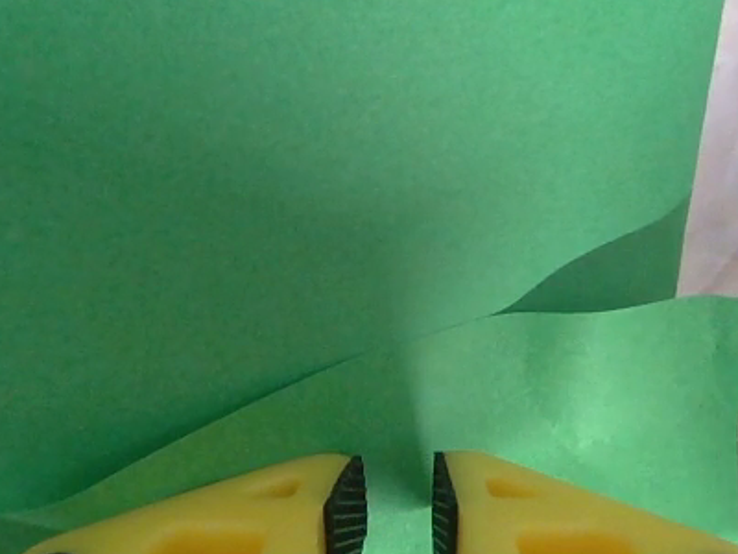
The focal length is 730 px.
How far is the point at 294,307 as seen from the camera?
80 millimetres

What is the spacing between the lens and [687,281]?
0.383ft

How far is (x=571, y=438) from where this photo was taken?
0.11m

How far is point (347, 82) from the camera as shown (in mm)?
72

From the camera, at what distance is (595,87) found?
0.09m

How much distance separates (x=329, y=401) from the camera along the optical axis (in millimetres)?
87

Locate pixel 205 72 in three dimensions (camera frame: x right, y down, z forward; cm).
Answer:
(-1.5, -1.8, 6.5)

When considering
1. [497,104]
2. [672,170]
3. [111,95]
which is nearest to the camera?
[111,95]

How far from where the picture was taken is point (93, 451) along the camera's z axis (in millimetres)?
75

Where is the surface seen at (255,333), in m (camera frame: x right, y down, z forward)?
(-0.012, 0.006, 0.078)

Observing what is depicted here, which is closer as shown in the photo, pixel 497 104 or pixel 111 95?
pixel 111 95

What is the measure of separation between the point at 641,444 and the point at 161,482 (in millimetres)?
74

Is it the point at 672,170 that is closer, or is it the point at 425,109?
the point at 425,109

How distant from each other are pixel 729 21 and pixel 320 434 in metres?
0.08

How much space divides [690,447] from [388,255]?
0.07 m

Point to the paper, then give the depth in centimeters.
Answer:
(268,47), 6.6 centimeters

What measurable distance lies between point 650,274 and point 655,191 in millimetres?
14

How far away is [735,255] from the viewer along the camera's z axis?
121 millimetres
